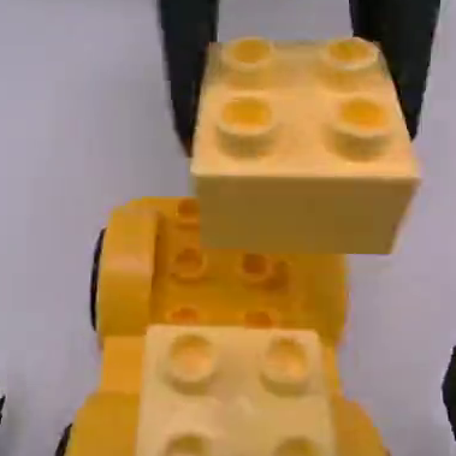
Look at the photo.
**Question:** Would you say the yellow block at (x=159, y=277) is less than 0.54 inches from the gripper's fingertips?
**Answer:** no

